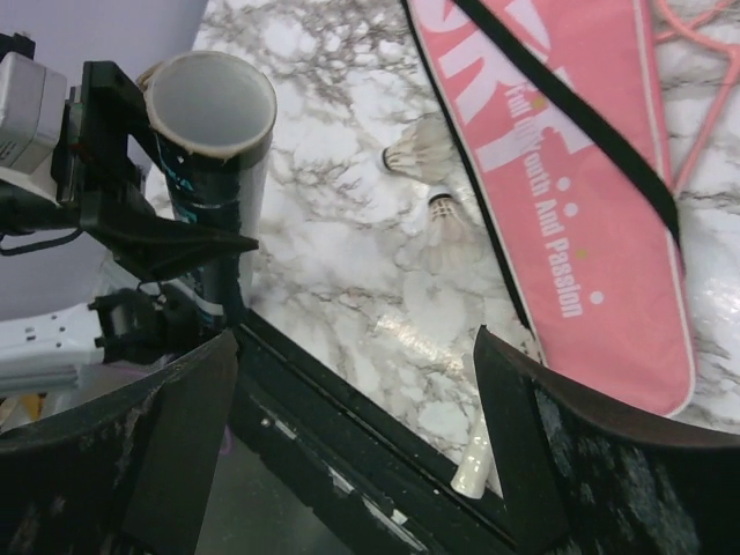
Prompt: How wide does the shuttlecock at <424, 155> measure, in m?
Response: 0.067 meters.

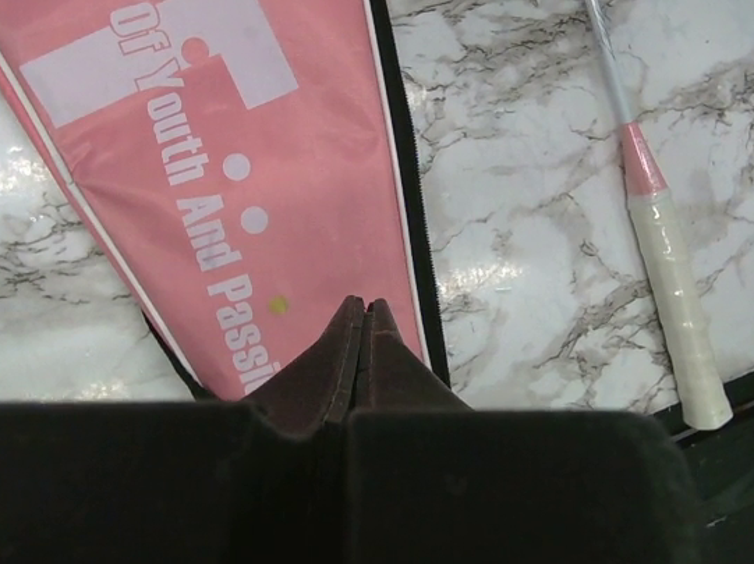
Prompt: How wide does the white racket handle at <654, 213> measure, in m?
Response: 0.024 meters.

